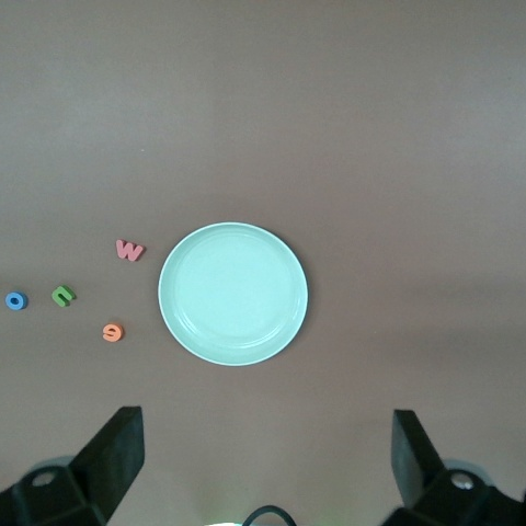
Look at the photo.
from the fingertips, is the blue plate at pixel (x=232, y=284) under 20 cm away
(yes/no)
no

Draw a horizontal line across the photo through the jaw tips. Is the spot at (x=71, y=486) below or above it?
below

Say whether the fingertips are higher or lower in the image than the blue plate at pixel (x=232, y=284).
lower

